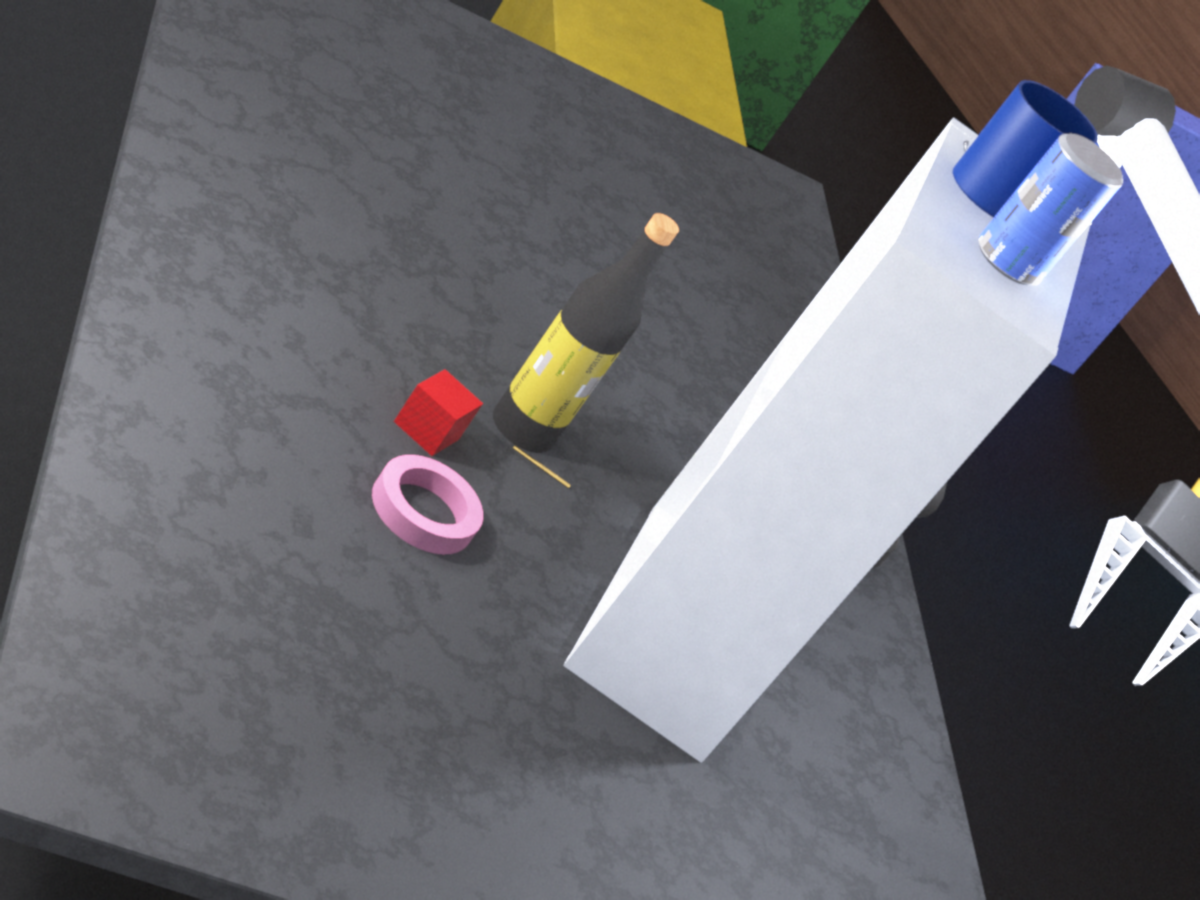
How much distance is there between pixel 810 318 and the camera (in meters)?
2.16

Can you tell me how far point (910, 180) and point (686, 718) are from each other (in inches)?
22.18

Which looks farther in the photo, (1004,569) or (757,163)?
(1004,569)

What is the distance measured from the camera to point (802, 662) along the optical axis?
2.28 m

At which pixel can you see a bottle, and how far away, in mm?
[580, 345], 2206 mm

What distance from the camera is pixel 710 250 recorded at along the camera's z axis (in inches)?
111.92

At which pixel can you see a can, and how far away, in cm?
(1050, 209), 178.9 cm

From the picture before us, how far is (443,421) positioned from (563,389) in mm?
142

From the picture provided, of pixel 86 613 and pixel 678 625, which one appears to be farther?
pixel 678 625

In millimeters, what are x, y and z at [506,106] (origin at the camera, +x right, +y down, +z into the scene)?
(-124, -457, 2831)

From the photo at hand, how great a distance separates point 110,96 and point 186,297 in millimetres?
1550

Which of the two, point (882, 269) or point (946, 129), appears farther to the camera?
point (946, 129)

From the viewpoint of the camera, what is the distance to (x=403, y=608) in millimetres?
2001

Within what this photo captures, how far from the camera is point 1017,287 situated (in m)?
1.83

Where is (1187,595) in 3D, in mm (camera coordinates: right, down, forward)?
(1202, 298, 4353)

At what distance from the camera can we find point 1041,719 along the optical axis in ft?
12.23

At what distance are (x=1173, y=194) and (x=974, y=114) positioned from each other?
3469 mm

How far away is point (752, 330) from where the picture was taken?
274.5 cm

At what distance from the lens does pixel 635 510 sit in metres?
2.32
